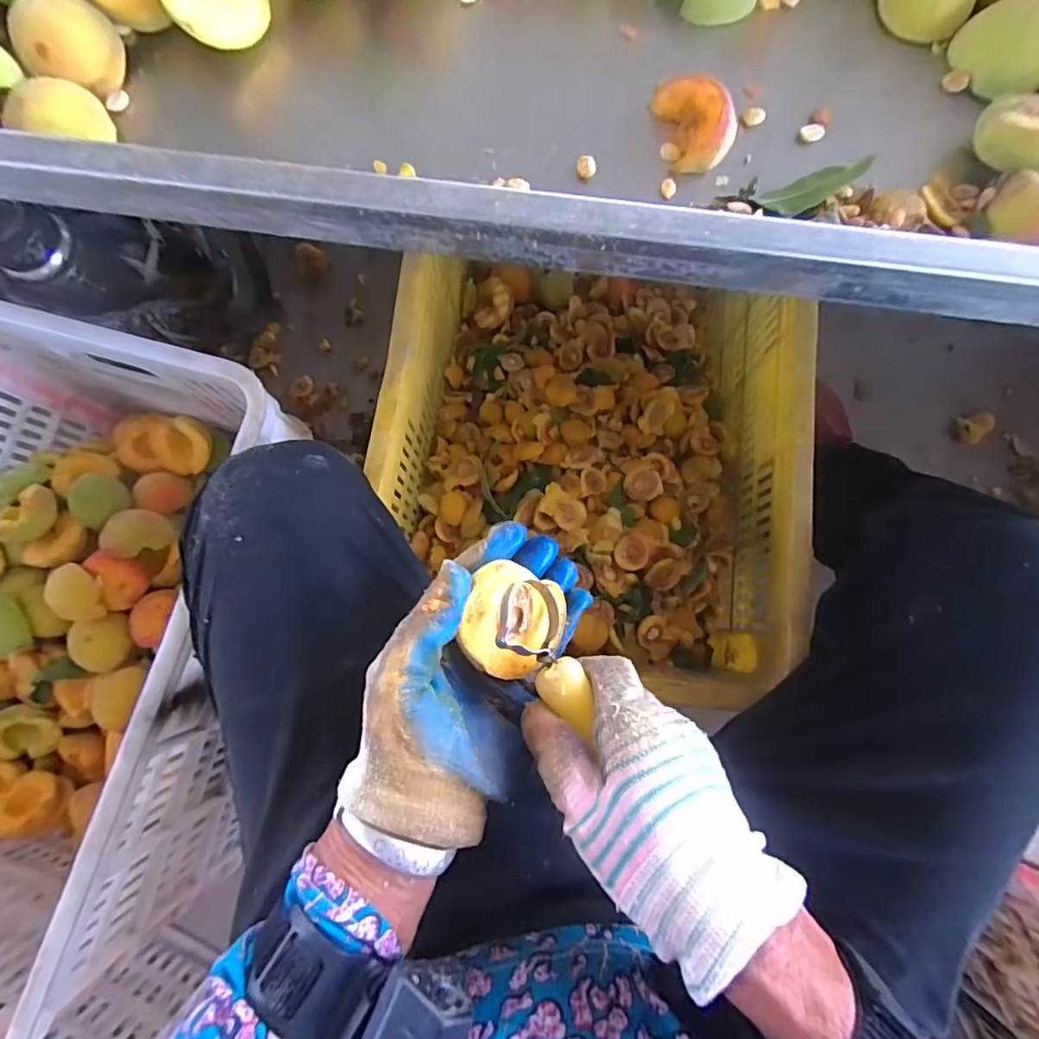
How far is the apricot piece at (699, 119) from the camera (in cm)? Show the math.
Opposite edges: (693, 75), (693, 175)
True size ≈ 6.1 cm
Size in pixels = 175 − 75 = 100 px
Focal length ≈ 540 px
Distance = focal length × true size / size in pixels = 540 × 6.1 / 100 = 32.9 cm
